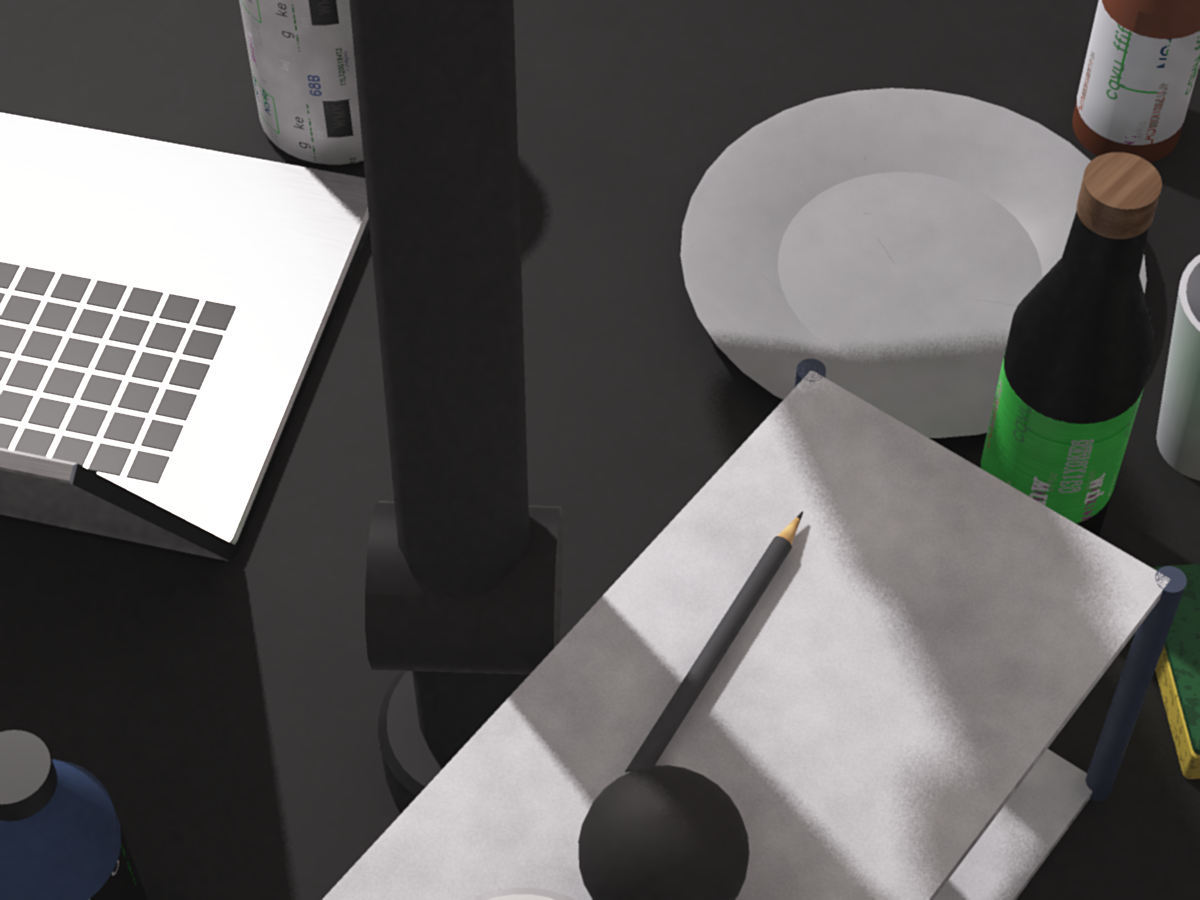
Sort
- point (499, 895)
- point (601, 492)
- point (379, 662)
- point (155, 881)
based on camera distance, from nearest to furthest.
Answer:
point (499, 895) < point (379, 662) < point (155, 881) < point (601, 492)

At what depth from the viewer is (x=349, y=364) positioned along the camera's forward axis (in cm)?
113.5

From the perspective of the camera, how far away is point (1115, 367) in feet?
3.10

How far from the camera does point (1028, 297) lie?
962 mm

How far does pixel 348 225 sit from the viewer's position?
1174mm

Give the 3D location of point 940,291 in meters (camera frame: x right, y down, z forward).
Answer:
(0.170, -0.079, 1.156)

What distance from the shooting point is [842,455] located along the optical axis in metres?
0.90

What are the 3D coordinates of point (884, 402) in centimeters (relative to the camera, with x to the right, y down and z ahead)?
(13.6, -2.3, 110.5)

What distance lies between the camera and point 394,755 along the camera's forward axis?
0.97 metres

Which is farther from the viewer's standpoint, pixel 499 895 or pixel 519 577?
pixel 519 577

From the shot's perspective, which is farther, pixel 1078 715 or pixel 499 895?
pixel 1078 715

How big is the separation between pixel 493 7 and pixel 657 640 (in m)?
0.26

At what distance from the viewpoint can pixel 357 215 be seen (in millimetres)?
1178

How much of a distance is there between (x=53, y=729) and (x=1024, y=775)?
437mm

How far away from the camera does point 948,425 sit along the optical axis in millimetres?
1093

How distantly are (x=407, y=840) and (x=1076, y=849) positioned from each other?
1.061 feet

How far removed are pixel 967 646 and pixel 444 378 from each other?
22.0 cm
